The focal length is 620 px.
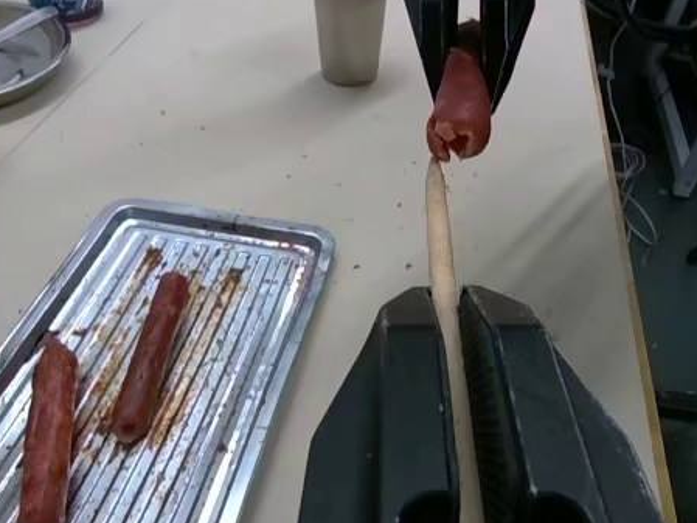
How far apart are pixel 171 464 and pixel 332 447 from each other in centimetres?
21.5

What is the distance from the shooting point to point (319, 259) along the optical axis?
0.341m

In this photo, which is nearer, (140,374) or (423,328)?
(423,328)

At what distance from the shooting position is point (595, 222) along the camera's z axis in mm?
378

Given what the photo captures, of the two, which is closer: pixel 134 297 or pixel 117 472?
pixel 117 472

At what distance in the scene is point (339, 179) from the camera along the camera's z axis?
1.327 ft

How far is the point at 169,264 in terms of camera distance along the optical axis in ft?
1.123

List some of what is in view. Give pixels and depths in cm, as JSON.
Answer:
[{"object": "silver tray", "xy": [241, 245], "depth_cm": 35.3}, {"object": "wooden skewer", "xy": [443, 252], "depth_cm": 11.2}, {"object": "grey cup", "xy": [348, 25], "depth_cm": 46.5}]

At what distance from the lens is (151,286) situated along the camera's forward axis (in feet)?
1.088

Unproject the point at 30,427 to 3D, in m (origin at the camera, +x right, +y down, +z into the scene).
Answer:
(-0.131, 0.069, 0.261)

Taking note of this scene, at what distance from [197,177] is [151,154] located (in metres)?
0.044

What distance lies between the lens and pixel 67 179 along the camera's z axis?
0.403m

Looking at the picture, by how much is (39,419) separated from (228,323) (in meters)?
0.092

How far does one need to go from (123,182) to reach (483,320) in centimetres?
36.4

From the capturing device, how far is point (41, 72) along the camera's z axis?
0.468m

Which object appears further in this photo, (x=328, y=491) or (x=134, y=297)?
(x=134, y=297)

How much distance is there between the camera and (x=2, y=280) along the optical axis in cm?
33.8

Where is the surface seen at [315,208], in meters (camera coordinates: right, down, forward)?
(-0.020, -0.033, 0.381)
